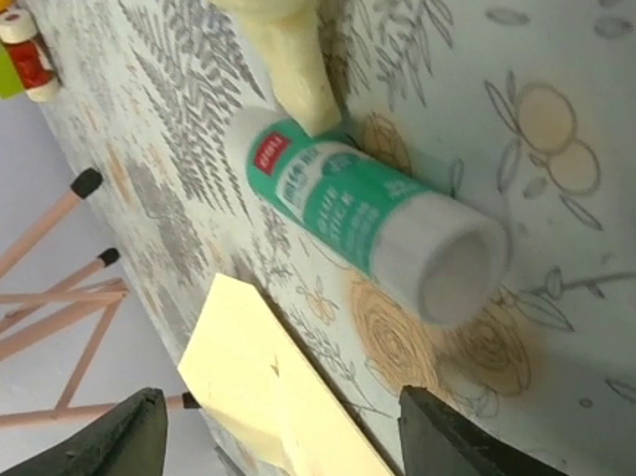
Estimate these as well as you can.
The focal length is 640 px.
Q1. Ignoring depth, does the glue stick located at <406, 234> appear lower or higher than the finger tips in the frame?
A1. higher

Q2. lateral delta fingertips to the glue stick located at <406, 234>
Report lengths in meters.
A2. 0.020 to the right

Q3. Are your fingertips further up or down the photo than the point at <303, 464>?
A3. up

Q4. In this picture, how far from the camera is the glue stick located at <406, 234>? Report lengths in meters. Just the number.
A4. 0.102

